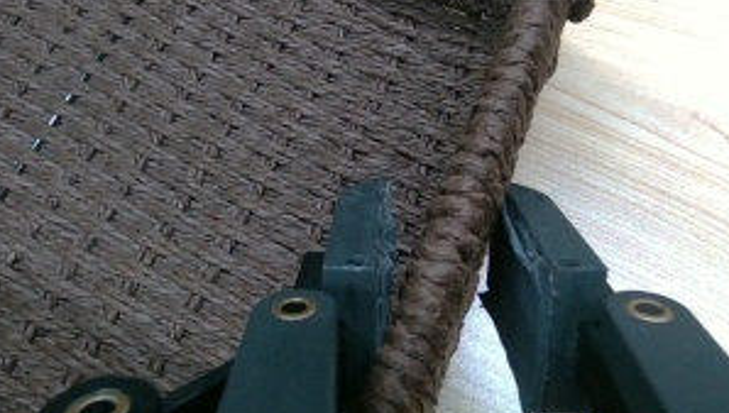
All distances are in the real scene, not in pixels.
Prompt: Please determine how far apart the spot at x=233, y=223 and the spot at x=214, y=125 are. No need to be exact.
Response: about 2 inches

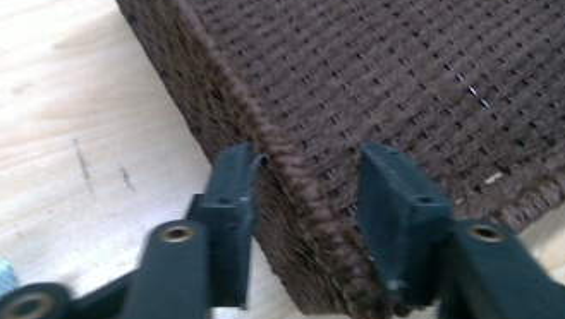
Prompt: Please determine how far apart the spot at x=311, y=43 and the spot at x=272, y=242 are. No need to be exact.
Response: about 6 inches

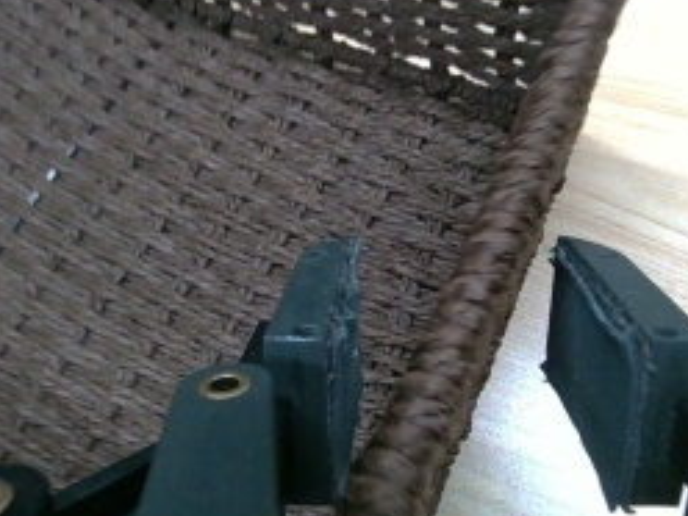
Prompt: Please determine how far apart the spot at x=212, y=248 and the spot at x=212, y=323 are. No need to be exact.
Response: about 1 inch

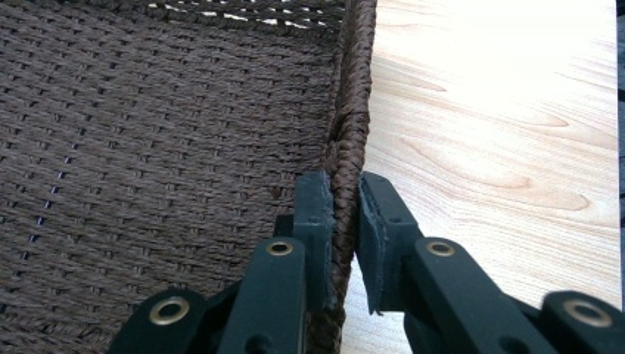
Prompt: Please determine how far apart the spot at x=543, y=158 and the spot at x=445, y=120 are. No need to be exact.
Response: about 3 inches

